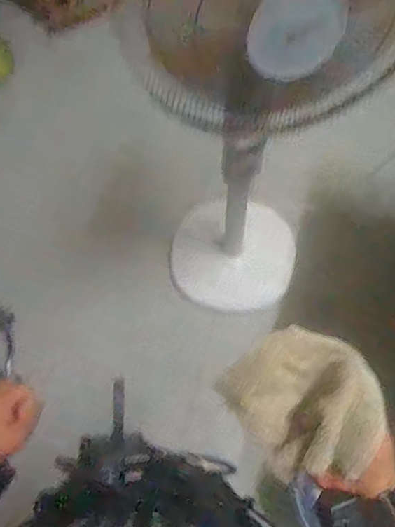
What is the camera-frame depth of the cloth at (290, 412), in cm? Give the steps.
Opposite edges: (263, 340), (359, 479)
Real size across the line of sight ~ 14.5 cm
Size in pixels = sqrt((359 - 263)**2 + (479 - 340)**2) = 169 px
Focal length ~ 440 px
Distance = focal length * real size / size in pixels = 440 * 14.5 / 169 = 37.8 cm
